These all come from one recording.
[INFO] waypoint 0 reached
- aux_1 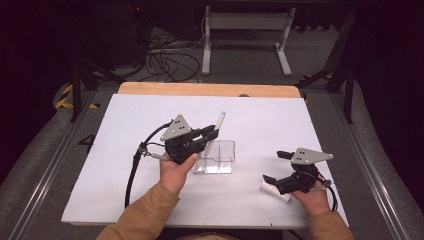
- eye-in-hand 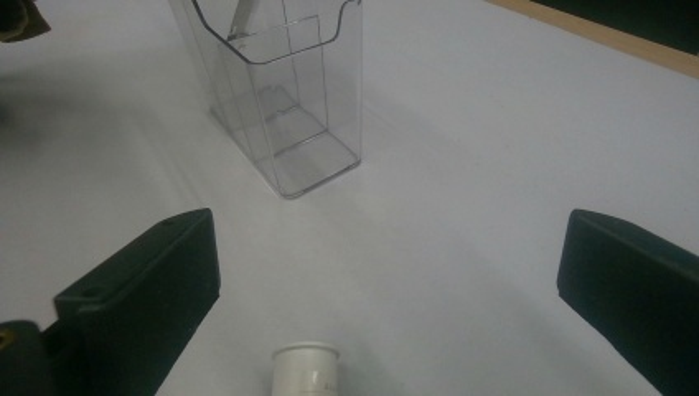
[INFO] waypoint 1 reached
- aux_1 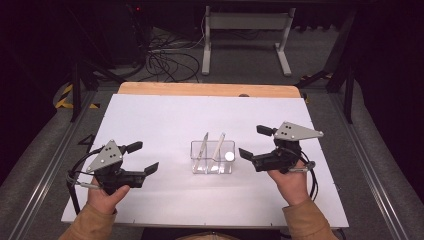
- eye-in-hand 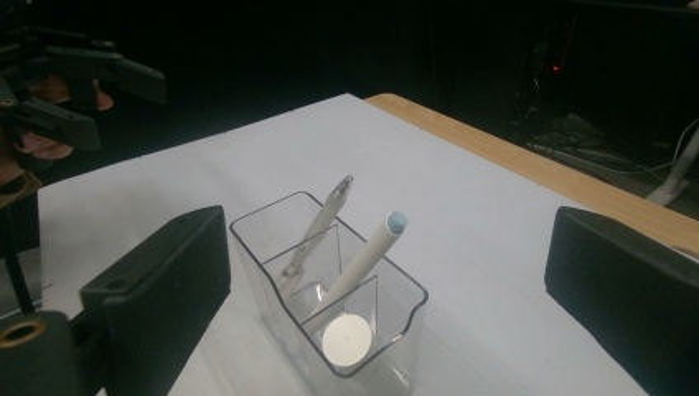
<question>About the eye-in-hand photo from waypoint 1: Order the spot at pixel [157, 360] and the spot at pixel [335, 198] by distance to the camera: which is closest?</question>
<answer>I'd say the spot at pixel [157, 360].</answer>
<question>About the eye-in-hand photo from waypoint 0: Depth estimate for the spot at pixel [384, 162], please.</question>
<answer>23.8cm, roughly.</answer>
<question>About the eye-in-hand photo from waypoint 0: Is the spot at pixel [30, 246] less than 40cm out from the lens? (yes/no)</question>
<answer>yes</answer>
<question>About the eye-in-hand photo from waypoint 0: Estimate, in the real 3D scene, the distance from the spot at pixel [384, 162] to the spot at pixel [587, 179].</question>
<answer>Best guess: 12.8cm.</answer>
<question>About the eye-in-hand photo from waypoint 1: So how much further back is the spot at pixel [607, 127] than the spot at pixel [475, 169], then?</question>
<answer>123.8cm more distance.</answer>
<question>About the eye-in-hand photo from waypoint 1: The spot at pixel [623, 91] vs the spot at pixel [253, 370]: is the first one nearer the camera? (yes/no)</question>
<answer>no</answer>
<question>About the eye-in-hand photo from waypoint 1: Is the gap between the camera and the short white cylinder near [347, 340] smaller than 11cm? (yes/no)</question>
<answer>no</answer>
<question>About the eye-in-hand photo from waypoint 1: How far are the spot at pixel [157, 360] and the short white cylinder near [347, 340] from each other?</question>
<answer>13.6cm or so.</answer>
